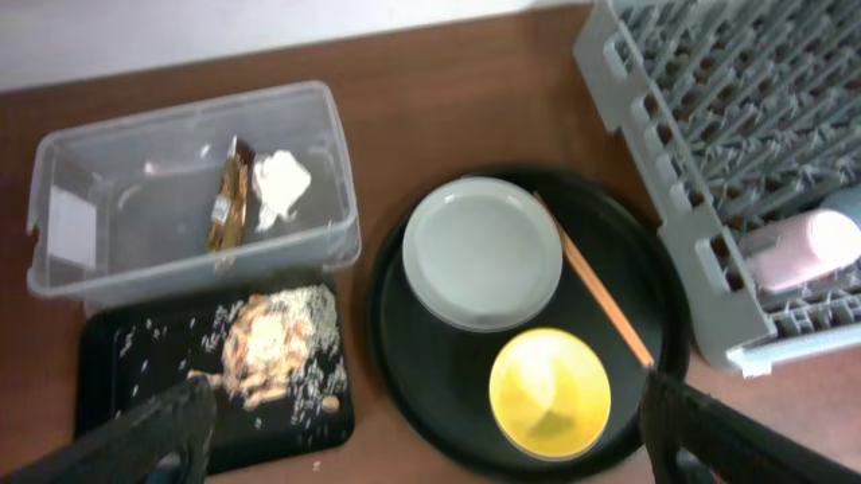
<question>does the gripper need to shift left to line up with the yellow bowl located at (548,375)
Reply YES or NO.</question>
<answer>NO.</answer>
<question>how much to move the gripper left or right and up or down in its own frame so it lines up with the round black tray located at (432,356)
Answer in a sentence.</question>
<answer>It's 0.1 cm right and 25.9 cm down in the gripper's frame.</answer>
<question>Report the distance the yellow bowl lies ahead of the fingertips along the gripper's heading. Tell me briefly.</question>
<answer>About 28.8 cm along the axis.</answer>
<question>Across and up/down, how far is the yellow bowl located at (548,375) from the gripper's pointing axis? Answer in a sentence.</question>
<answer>To line the gripper up with the yellow bowl located at (548,375) in its own frame, it should move 12.5 cm right and 26.3 cm down.</answer>
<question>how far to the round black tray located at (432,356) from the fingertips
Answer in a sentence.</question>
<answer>That's about 40.8 cm.</answer>
